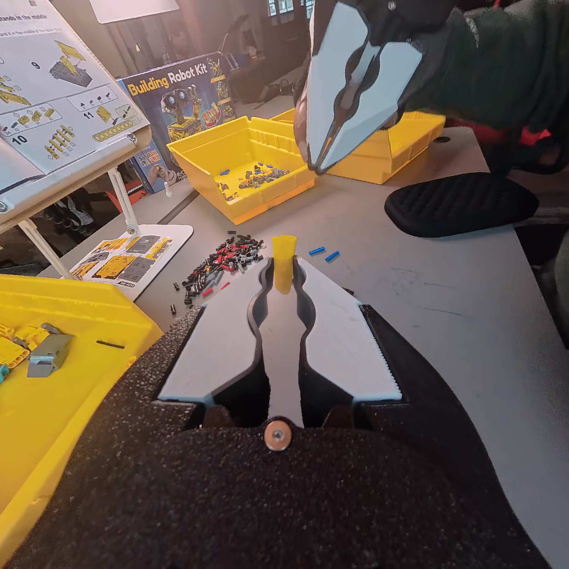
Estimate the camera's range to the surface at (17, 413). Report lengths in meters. Around 0.255 meters.
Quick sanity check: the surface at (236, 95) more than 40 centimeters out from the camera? Yes
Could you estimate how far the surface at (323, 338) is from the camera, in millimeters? About 82 millimeters from the camera.
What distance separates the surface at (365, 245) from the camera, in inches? It's 13.6 inches away.
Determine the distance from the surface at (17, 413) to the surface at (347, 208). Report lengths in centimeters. 50.7 centimeters or so.
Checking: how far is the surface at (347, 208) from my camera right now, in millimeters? 417 millimeters, roughly.
